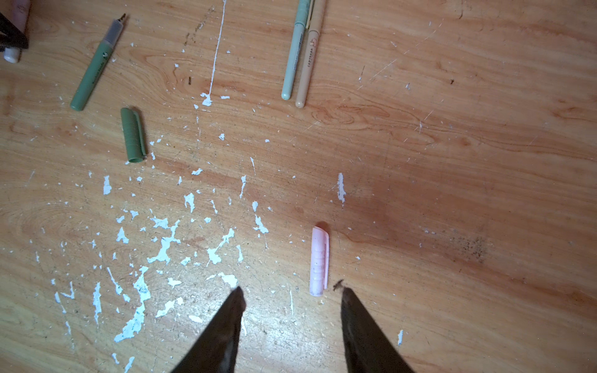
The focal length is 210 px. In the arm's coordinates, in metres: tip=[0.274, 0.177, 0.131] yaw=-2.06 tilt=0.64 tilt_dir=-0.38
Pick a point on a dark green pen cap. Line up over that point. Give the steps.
Dark green pen cap: at (133, 135)
Going straight down, the gripper lands at: (299, 255)
Offset right in the picture ≈ -0.178 m
Offset up in the picture ≈ 0.117 m
Picture right, in the arm's axes = (cos(yaw), sin(yaw)) = (cos(-2.06), sin(-2.06)) = (-0.470, -0.883)
Picture up, in the arm's axes = (-sin(yaw), cos(yaw)) = (0.883, -0.470)
Move = offset right × picture right + offset up × picture up = -0.178 × (-0.470, -0.883) + 0.117 × (0.883, -0.470) = (0.187, 0.102) m
Target = tip + move = (0.274, 0.177) + (0.187, 0.102) = (0.461, 0.279) m
Distance to move = √(0.187² + 0.102²) = 0.213 m
Lined up already (within 0.02 m)? 0.213 ≥ 0.02, so no
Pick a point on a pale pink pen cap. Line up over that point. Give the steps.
Pale pink pen cap: at (318, 261)
Going straight down, the gripper lands at: (299, 255)
Offset right in the picture ≈ 0.019 m
Offset up in the picture ≈ -0.004 m
Picture right, in the arm's axes = (cos(yaw), sin(yaw)) = (cos(-2.06), sin(-2.06)) = (-0.470, -0.883)
Picture up, in the arm's axes = (-sin(yaw), cos(yaw)) = (0.883, -0.470)
Move = offset right × picture right + offset up × picture up = 0.019 × (-0.470, -0.883) + (-0.004) × (0.883, -0.470) = (-0.012, -0.015) m
Target = tip + move = (0.274, 0.177) + (-0.012, -0.015) = (0.262, 0.162) m
Distance to move = √((-0.012)² + (-0.015)²) = 0.019 m
Lined up already (within 0.02 m)? 0.019 < 0.02, so yes
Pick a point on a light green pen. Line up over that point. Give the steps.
Light green pen: at (295, 55)
Going straight down, the gripper lands at: (299, 255)
Offset right in the picture ≈ -0.001 m
Offset up in the picture ≈ 0.199 m
Picture right, in the arm's axes = (cos(yaw), sin(yaw)) = (cos(-2.06), sin(-2.06)) = (-0.470, -0.883)
Picture up, in the arm's axes = (-sin(yaw), cos(yaw)) = (0.883, -0.470)
Move = offset right × picture right + offset up × picture up = -0.001 × (-0.470, -0.883) + 0.199 × (0.883, -0.470) = (0.176, -0.093) m
Target = tip + move = (0.274, 0.177) + (0.176, -0.093) = (0.450, 0.084) m
Distance to move = √(0.176² + (-0.093)²) = 0.199 m
Lined up already (within 0.02 m)? 0.199 ≥ 0.02, so no
